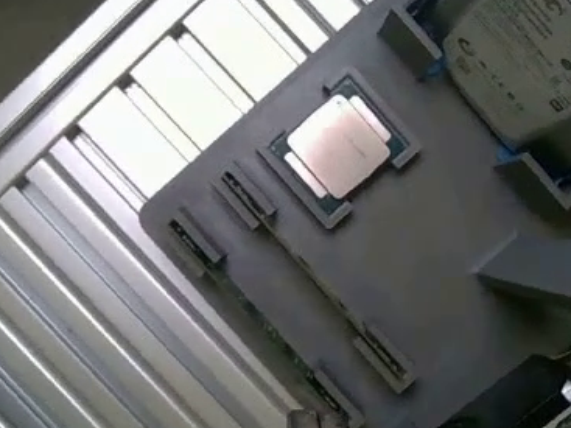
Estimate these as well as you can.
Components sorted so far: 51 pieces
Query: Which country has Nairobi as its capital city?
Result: Nairobi is the capital city of Kenya.
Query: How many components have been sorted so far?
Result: 51 pieces
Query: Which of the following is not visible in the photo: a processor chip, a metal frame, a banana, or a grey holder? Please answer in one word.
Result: Banana
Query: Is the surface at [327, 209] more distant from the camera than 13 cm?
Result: Yes.
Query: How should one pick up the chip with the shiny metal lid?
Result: Gently, by its edges
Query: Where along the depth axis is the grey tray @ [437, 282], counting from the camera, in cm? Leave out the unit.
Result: 32.7
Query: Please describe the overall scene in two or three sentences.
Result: A dark grey holder carries several computer components, each held by raised brackets. Beside it is a pale, ribbed metallic structure with long parallel bars. The view appears tilted, and part of the structure is brightly lit.
